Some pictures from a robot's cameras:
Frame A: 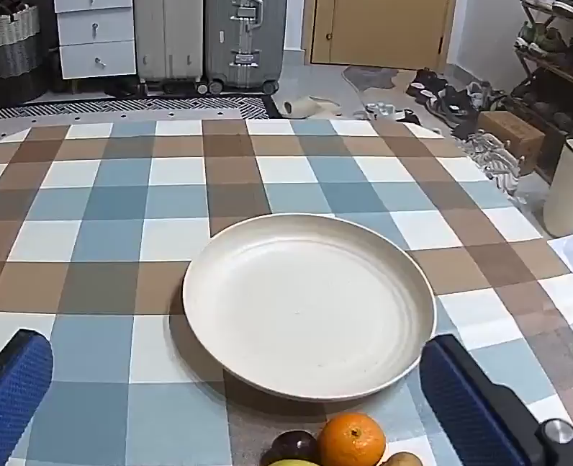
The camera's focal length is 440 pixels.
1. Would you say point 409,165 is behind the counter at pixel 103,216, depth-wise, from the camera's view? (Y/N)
Y.
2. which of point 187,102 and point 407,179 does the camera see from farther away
Point 187,102, I'd say.
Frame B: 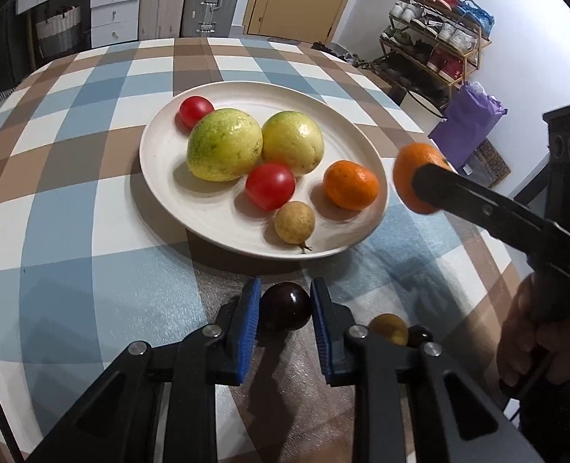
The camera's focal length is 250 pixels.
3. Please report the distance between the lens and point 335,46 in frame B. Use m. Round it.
It's about 1.9m away.
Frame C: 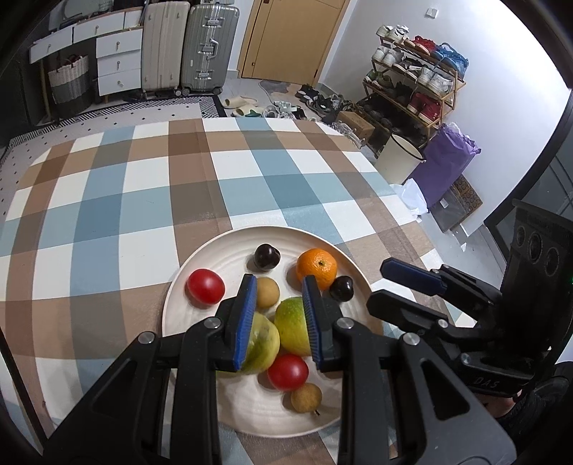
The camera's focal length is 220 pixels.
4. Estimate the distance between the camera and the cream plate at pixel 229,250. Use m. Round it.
The cream plate at pixel 229,250 sits about 0.2m away.
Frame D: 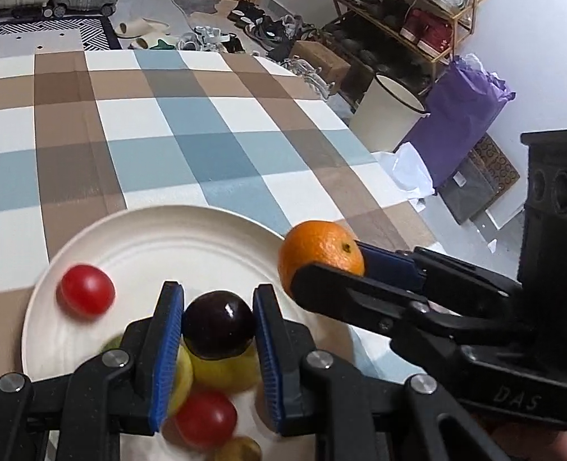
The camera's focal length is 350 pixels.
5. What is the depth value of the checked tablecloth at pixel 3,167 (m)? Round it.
Around 0.2m.
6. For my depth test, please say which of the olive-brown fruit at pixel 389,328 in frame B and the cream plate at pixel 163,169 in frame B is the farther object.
The cream plate is deeper.
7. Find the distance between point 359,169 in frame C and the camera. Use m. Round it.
It's 0.4m away.
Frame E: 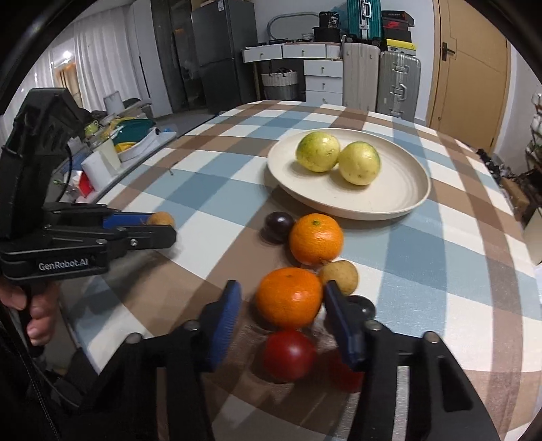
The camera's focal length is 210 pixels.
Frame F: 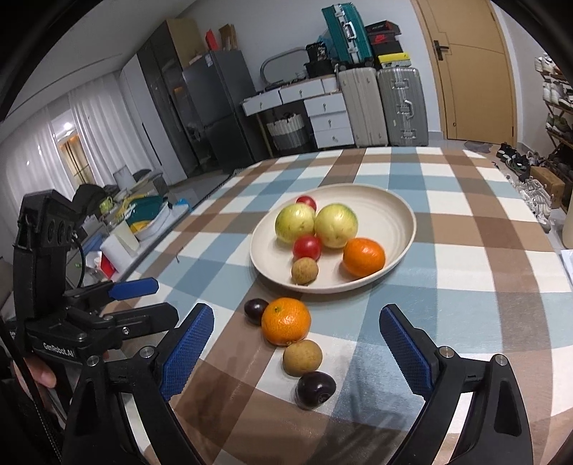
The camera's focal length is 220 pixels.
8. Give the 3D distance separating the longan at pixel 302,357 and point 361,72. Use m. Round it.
The distance is about 1.8m.
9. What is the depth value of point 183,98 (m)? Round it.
1.9m from the camera.
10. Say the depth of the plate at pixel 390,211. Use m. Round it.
Looks like 0.3m.
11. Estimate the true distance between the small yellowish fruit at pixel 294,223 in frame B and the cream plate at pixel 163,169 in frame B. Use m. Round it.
Around 0.1m, point to point.
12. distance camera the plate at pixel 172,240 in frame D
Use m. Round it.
It's 0.2m away.
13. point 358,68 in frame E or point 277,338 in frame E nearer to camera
Point 277,338 in frame E is closer.
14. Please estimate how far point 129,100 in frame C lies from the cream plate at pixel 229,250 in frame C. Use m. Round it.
I get 1.7m.
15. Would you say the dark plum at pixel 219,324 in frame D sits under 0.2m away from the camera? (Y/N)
Y.
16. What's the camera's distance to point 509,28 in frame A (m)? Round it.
Close to 1.9m.
